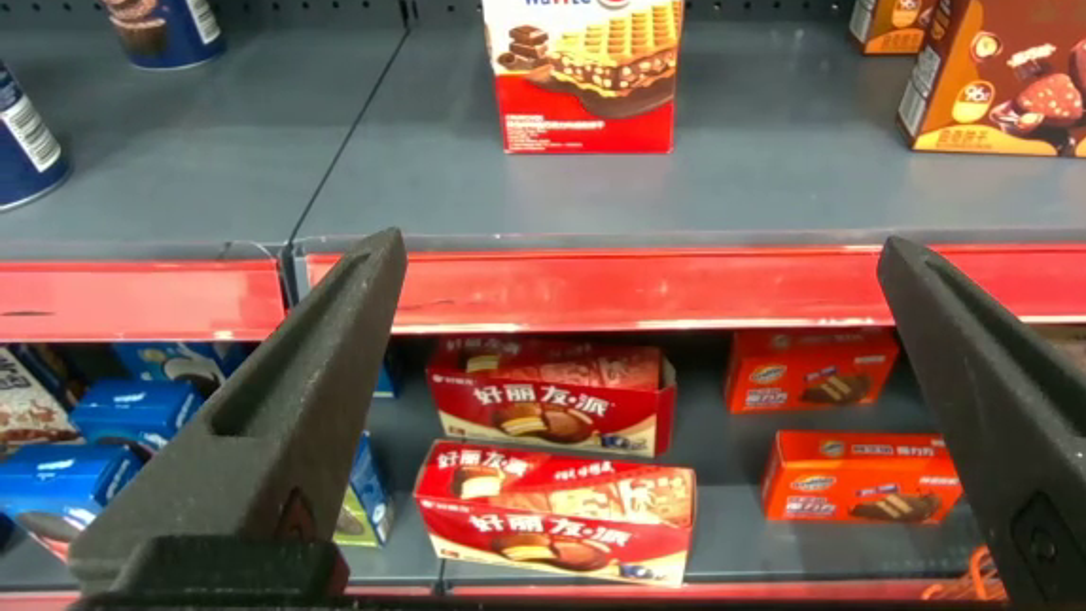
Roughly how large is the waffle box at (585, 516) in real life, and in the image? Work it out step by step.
True size ≈ 24.4 cm
Endpoints: (414, 495), (692, 529)
Size in pixels = √((692 − 414)² + (529 − 495)²) = 280 px
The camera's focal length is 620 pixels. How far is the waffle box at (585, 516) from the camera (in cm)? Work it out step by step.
Distance = focal length × true size / size in pixels = 620 × 24.4 / 280 = 54.0 cm
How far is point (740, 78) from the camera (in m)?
0.462
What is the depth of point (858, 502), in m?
0.606
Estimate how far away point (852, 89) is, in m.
0.442
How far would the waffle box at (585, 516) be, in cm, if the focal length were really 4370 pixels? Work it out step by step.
Distance = focal length × true size / size in pixels = 4370 × 24.4 / 280 = 380.8 cm
